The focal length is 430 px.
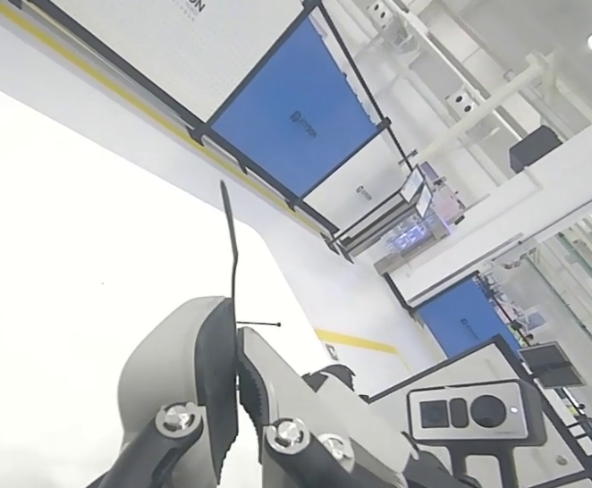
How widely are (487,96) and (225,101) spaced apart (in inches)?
152.53

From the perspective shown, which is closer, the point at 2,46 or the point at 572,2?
the point at 2,46

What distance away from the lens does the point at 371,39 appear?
577.1 centimetres

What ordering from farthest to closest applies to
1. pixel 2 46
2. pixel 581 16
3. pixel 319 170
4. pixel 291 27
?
pixel 581 16 > pixel 319 170 > pixel 291 27 > pixel 2 46

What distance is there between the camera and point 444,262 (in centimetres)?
411.2

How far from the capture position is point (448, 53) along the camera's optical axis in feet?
18.649

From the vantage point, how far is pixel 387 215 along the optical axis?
378.3cm

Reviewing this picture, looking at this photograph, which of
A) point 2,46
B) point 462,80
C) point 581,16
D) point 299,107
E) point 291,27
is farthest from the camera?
point 462,80

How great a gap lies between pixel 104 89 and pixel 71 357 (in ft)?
7.108

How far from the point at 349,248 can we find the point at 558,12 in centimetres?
327.5

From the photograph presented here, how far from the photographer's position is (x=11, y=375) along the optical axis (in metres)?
0.211

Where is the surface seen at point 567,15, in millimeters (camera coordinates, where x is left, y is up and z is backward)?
(-2616, 2176, -4931)

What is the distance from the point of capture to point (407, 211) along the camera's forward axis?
3.734 metres

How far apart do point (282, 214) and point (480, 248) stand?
190.5 centimetres

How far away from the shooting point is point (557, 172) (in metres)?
3.743

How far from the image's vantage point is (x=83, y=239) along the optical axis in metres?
0.347

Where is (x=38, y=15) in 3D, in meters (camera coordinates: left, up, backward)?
(1.220, 1.060, -1.988)

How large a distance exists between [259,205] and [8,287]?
8.846 feet

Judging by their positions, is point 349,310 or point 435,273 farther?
point 435,273

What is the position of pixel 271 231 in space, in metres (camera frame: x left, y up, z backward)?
(0.174, 0.069, -2.794)

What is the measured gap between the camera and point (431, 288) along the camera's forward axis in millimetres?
4155

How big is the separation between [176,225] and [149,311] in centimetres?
17.2
